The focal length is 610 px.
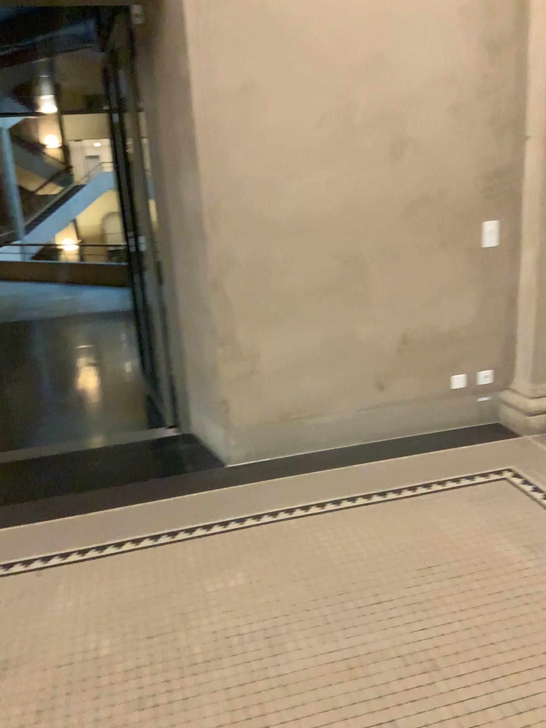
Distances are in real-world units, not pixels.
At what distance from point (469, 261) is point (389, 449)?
3.88 ft

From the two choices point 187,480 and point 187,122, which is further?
point 187,480

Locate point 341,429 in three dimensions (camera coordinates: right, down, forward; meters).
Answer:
(0.41, 0.44, 3.61)

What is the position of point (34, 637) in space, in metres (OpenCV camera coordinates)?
(-0.85, 1.01, 2.18)

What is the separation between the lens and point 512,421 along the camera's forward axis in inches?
145

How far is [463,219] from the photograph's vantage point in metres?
3.46

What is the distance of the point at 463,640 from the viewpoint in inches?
80.1

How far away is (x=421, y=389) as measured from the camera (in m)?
3.67

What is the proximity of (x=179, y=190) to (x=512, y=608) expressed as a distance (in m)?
2.47

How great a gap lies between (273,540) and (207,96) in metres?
2.14

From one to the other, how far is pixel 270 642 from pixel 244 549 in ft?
1.97

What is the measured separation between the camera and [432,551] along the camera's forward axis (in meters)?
2.53

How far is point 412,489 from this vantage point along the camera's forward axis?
3045mm

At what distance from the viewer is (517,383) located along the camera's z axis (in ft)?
12.1

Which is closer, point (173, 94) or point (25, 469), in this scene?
point (173, 94)

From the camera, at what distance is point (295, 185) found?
3.17 meters

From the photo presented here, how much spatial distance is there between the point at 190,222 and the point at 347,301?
3.16ft

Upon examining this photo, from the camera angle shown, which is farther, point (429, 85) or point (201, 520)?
point (429, 85)

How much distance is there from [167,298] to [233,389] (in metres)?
0.69

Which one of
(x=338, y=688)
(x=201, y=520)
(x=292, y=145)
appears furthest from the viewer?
(x=292, y=145)

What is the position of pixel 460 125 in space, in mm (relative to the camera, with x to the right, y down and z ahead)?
(1032, -1261, 3316)

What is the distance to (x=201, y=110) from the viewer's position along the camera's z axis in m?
3.01

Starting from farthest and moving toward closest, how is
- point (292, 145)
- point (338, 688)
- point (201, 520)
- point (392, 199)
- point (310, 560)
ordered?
point (392, 199)
point (292, 145)
point (201, 520)
point (310, 560)
point (338, 688)
